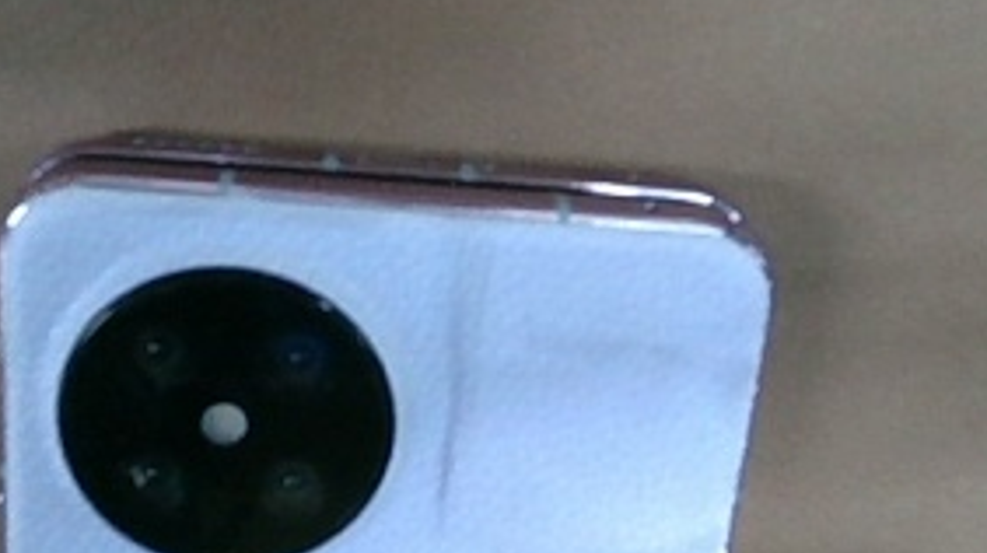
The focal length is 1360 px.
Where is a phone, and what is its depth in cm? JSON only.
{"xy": [379, 432], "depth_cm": 13.2}
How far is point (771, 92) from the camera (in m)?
0.136
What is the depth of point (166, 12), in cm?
13.2
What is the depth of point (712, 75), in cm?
13.5
